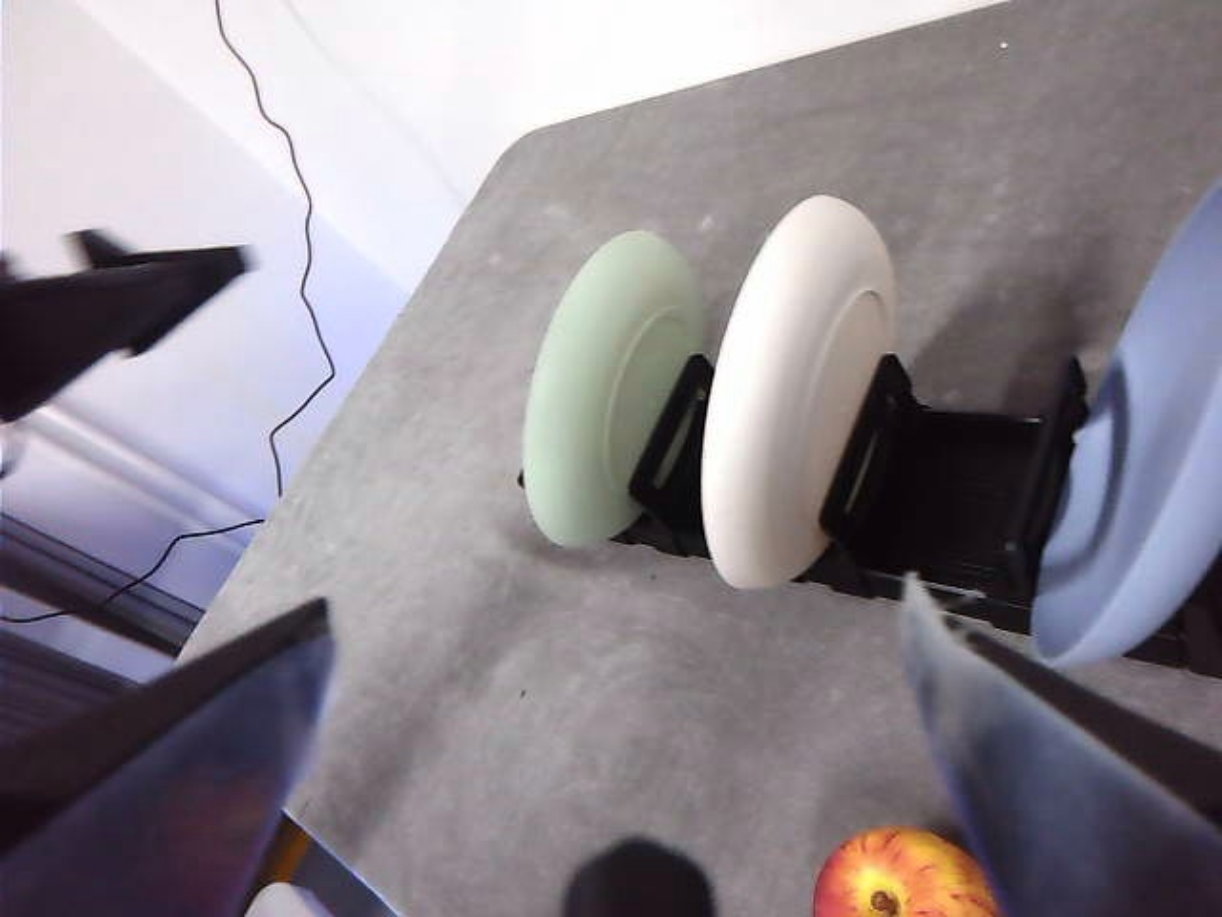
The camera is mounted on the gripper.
Tip to tip, the green plate seen at <611, 384> measures about 7.3 inches.
For the apple seen at <900, 875> versus the rack seen at <953, 497>, the deeper object is the rack.
The green plate seen at <611, 384> appears at a camera distance of 18.6 inches.
